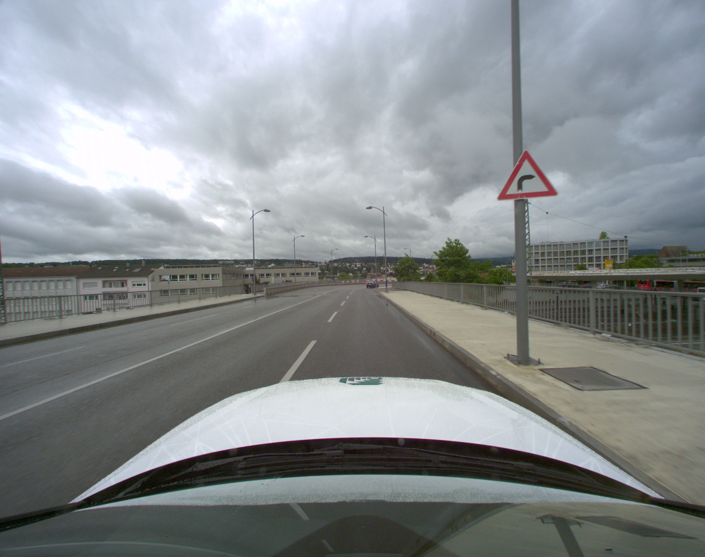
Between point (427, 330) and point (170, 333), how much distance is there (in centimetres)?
760

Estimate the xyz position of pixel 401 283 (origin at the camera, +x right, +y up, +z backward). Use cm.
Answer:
(543, -79, -3254)

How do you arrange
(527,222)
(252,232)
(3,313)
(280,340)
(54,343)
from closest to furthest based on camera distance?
(280,340) < (54,343) < (3,313) < (527,222) < (252,232)

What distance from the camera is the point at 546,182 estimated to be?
3.98 metres

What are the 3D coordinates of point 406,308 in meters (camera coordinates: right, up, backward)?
(2.23, -1.39, -12.03)

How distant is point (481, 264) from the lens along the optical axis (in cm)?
2812

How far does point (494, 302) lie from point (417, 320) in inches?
130

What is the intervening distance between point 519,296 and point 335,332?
19.1ft

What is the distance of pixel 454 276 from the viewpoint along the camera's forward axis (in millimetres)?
27348

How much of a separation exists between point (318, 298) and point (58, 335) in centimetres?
1427

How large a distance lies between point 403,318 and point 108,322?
11.7 m

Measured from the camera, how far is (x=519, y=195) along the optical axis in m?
4.05

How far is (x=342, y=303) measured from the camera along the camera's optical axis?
1621cm

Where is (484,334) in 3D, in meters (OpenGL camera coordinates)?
(2.89, -1.29, -6.00)

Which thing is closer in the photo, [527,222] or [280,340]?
[280,340]

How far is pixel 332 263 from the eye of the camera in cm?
6325

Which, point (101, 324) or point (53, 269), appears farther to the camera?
point (53, 269)

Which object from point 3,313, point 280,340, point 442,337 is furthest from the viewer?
point 3,313

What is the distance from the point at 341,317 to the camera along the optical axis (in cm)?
1051

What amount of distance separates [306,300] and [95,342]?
12788mm

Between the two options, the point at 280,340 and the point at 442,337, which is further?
the point at 280,340

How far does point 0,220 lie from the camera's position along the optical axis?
68.6ft

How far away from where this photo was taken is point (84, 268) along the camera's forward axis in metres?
61.7
